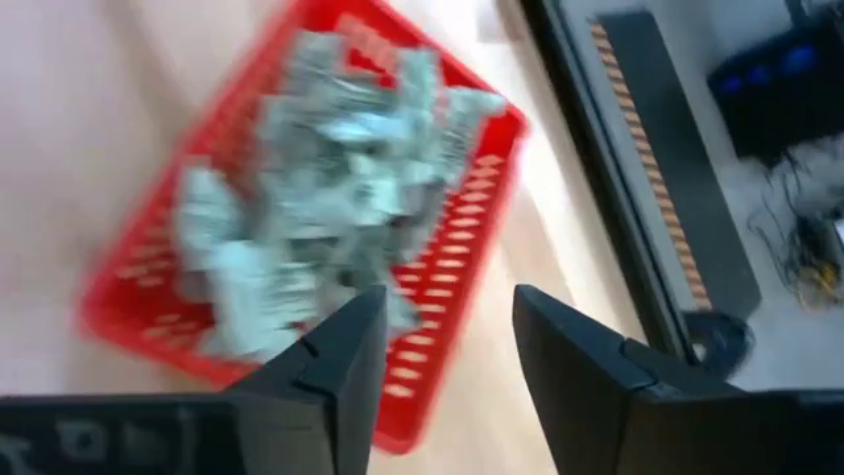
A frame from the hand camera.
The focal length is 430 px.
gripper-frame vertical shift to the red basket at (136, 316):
0.013 metres down
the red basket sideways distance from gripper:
0.097 metres to the left
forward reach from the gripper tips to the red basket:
0.017 metres
